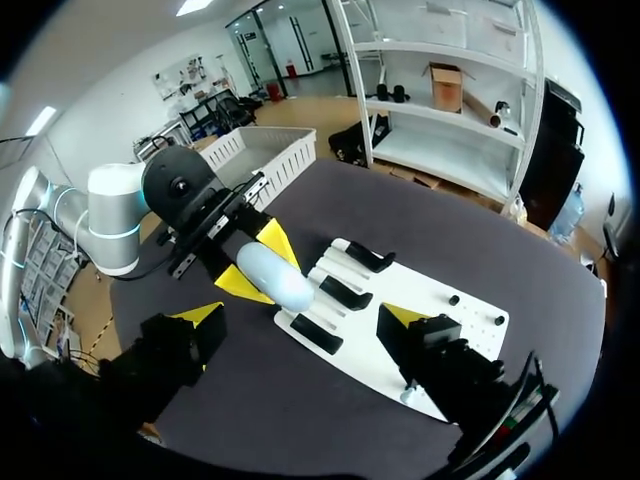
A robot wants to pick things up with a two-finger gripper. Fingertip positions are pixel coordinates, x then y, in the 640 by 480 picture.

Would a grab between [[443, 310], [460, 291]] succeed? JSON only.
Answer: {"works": true}

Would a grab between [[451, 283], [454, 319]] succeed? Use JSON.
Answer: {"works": true}

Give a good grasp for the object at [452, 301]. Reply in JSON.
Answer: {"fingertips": [[448, 310], [457, 291]]}

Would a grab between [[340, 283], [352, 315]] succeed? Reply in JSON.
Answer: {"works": false, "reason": "finger_hits_object"}

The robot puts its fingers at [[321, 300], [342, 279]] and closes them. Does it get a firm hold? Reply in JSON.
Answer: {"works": true}

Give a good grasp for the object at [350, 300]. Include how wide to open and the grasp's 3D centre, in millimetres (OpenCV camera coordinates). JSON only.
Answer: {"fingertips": [[336, 312], [354, 284]], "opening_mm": 43, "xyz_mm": [48, 82, 255]}

